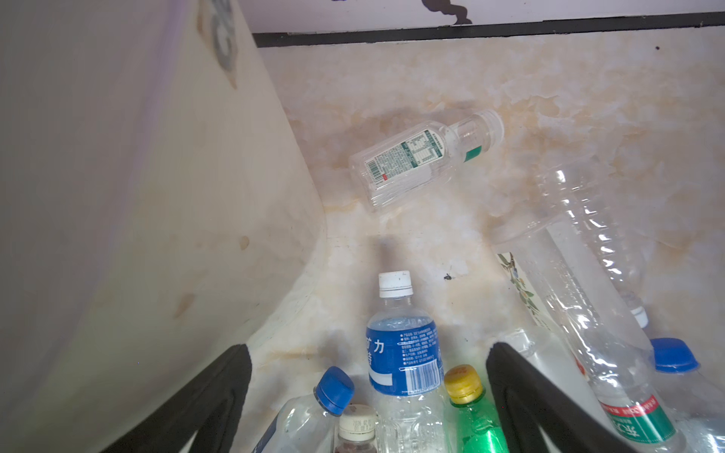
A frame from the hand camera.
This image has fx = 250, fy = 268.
**If someone slid the yellow cap at (461, 379) farther out on the gripper's same side, would it move left or right as seen by the camera?**
right

**If I flick the green bottle at (479, 433) sideways toward whichever left-or-right border of the image is farthest, does it go right or left?**
left

